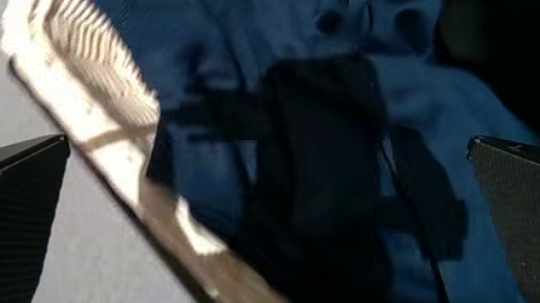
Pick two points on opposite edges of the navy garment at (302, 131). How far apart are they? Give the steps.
Real span ≈ 12.2 cm
Endpoints: (177, 188), (448, 67)
Span in the image = √((448 - 177)² + (188 - 67)²) = 297 px
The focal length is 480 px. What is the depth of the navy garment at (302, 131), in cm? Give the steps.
Distance = focal length × real span / span in the image = 480 × 12.2 / 297 = 19.7 cm
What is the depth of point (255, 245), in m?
0.19
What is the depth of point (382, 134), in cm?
18.3
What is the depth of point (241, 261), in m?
0.20
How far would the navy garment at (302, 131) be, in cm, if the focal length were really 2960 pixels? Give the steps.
Distance = focal length × real span / span in the image = 2960 × 12.2 / 297 = 121.6 cm
